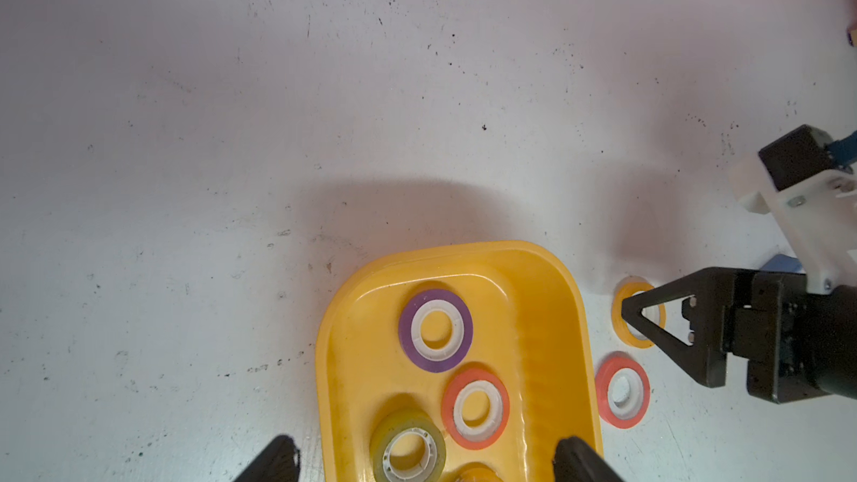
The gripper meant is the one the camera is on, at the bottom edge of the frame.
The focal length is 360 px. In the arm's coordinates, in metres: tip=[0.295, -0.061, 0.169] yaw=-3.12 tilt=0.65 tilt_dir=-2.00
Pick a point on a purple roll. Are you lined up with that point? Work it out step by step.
Purple roll: at (435, 360)
Where the gripper would land if lowered straight down: (350, 359)
Gap right in the picture ≈ 0.059 m
Gap up in the picture ≈ -0.002 m
Picture right, in the arm's axes = (cos(yaw), sin(yaw)) = (cos(-3.12), sin(-3.12)) = (-1.000, -0.022)
Picture up, in the arm's axes = (-sin(yaw), cos(yaw)) = (0.022, -1.000)
Move = gap right * picture right + gap up * picture up = 0.059 * (-1.000, -0.022) + (-0.002) * (0.022, -1.000) = (-0.059, 0.001) m
New position = tip + move = (0.295, -0.061) + (-0.059, 0.001) = (0.236, -0.060) m
Length of the move = sqrt((-0.059)^2 + 0.001^2) = 0.059 m
Lined up (within 0.02 m)? 0.059 >= 0.02, so no
